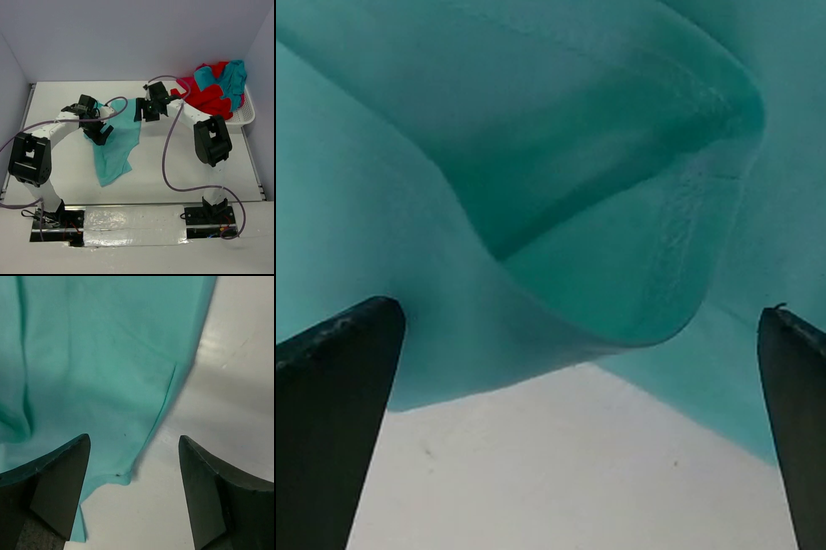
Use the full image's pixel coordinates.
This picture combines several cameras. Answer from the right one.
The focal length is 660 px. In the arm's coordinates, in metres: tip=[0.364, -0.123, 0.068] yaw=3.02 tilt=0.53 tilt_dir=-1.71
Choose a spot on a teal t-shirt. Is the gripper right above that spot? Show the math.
Teal t-shirt: pixel (569, 90)
Where the gripper would land: (578, 287)
Gap right in the image ~ -0.002 m
Gap up in the image ~ 0.047 m
Image right, in the arm's axes = (cos(yaw), sin(yaw)) = (cos(3.02), sin(3.02)) = (-0.993, 0.121)
Image up, in the arm's axes = (-sin(yaw), cos(yaw)) = (-0.121, -0.993)
Move = gap right * image right + gap up * image up = -0.002 * (-0.993, 0.121) + 0.047 * (-0.121, -0.993) = (-0.004, -0.047) m
New position = tip + move = (0.364, -0.123) + (-0.004, -0.047) = (0.360, -0.170) m
Length of the move = sqrt((-0.004)**2 + (-0.047)**2) = 0.047 m
Lined up (within 0.02 m)? 0.047 >= 0.02, so no
